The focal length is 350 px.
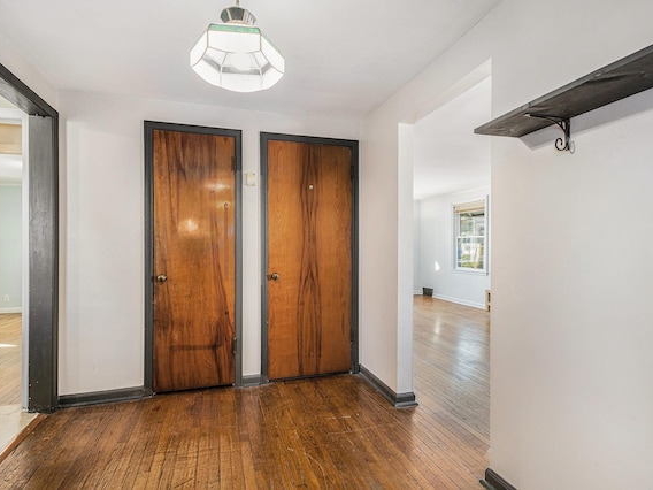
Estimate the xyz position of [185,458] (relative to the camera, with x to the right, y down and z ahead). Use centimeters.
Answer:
(-84, 127, 208)

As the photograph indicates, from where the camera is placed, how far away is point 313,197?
337cm

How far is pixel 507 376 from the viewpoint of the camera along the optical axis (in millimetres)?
1818

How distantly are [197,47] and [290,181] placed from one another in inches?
75.8

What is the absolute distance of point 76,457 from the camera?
2.07m

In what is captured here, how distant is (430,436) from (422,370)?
126 centimetres

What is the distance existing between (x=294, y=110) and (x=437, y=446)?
2869 millimetres

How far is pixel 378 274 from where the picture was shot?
3.18 metres

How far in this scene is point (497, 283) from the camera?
1885 millimetres

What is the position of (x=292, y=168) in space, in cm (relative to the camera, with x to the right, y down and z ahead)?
(-32, -72, 331)

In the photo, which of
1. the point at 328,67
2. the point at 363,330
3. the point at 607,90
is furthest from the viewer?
the point at 363,330

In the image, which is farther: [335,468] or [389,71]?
[389,71]

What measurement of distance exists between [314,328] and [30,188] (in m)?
2.56

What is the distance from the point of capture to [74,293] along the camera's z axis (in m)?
2.72

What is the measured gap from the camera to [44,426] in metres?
2.40

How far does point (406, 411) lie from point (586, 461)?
1.47m

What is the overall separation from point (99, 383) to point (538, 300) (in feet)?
10.3

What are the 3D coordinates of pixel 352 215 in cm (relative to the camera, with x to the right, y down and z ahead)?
(25, -29, 351)

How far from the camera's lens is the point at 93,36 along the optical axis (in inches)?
79.7

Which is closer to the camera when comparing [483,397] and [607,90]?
[607,90]

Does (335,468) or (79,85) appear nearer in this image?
(335,468)

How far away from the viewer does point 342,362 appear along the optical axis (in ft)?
11.4

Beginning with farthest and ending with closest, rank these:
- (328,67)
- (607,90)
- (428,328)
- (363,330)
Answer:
(428,328) > (363,330) > (328,67) > (607,90)
